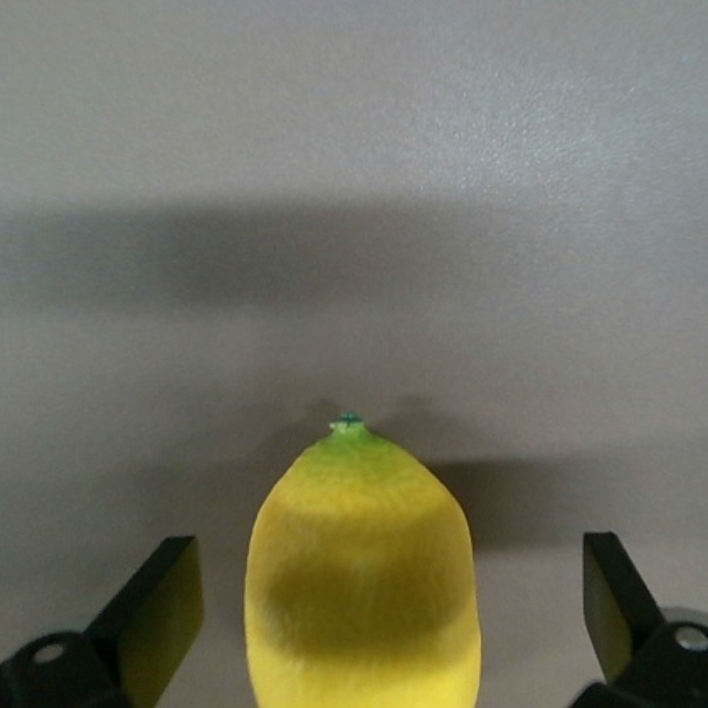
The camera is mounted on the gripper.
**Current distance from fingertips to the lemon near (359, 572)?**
The lemon near (359, 572) is 0.020 m away.

